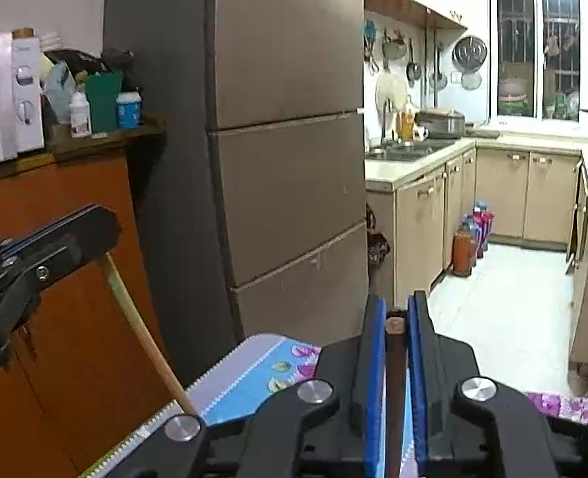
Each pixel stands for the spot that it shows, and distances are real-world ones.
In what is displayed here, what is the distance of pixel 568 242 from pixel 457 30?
187.3 cm

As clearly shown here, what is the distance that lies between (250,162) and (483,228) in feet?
7.14

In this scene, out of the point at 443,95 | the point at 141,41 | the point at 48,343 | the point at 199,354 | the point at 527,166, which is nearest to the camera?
the point at 48,343

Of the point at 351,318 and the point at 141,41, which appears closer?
the point at 141,41

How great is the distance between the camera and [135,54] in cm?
101.4

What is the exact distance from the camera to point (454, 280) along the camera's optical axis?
247.2 cm

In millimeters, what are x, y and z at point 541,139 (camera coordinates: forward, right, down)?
(2580, 1723, -698)

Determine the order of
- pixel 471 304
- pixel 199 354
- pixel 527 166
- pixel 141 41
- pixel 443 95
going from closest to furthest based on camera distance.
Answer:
pixel 141 41, pixel 199 354, pixel 471 304, pixel 527 166, pixel 443 95

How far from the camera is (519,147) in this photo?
101.06 inches

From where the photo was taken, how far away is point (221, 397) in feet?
2.15

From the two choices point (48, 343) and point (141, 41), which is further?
point (141, 41)

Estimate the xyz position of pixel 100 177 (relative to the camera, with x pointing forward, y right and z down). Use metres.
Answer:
(0.908, -0.454, -0.130)

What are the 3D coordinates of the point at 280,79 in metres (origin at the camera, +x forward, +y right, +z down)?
(0.938, -0.042, -0.363)

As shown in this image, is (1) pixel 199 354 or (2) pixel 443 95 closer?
(1) pixel 199 354

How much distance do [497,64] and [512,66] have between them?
4.87 inches

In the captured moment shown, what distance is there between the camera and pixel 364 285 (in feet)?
4.63

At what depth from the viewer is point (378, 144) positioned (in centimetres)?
260.5

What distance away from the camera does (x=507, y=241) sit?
285.6 centimetres

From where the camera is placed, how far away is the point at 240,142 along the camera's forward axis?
35.14 inches

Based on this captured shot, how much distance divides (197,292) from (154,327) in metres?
0.17

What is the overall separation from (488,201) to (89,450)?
9.313 ft

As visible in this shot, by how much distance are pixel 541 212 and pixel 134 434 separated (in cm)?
287.5

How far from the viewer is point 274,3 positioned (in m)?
0.86
